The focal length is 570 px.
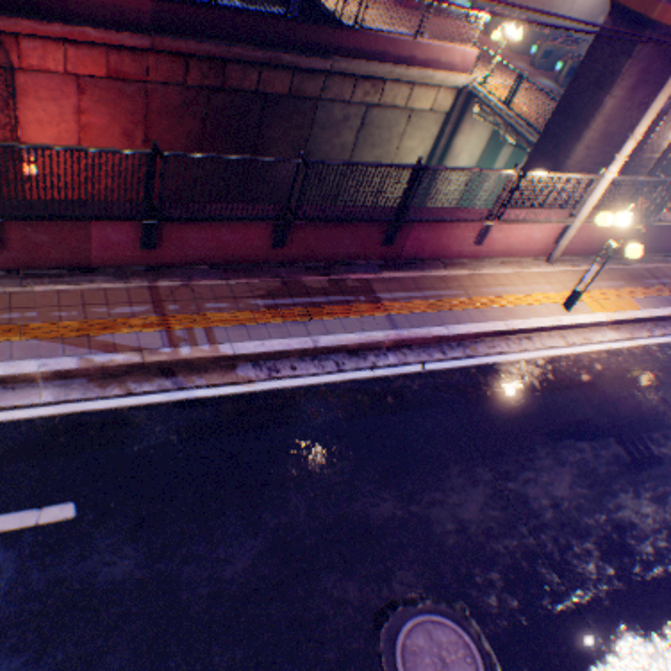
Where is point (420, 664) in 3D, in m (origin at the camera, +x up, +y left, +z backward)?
(-3.66, -0.91, -6.52)

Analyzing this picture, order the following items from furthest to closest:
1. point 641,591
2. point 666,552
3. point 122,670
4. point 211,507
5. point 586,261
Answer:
1. point 586,261
2. point 666,552
3. point 641,591
4. point 211,507
5. point 122,670

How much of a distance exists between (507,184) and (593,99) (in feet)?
13.1

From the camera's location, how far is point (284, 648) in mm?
6182

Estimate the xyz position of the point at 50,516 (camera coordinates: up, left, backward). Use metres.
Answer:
(-2.08, 3.29, -6.36)

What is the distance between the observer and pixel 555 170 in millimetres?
14473

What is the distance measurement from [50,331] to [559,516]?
7859 millimetres

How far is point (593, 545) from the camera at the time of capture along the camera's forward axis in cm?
845

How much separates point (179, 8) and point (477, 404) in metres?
14.5

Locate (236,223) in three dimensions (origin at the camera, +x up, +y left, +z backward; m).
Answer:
(1.90, 1.72, -9.58)

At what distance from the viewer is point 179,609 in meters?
6.12

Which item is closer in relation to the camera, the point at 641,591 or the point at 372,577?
the point at 372,577

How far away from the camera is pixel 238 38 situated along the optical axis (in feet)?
58.3

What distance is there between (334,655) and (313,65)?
17907 millimetres

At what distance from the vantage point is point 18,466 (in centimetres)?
665

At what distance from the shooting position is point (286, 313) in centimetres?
972

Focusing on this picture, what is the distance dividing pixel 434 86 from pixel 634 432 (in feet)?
52.1

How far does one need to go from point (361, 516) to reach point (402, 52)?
59.0 feet

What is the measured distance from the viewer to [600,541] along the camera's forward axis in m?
8.53

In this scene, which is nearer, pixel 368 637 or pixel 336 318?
pixel 368 637

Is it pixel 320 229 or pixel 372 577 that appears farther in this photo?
pixel 320 229

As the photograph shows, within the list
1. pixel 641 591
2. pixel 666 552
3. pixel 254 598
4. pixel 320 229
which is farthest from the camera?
pixel 320 229

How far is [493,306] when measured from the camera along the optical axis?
38.4ft
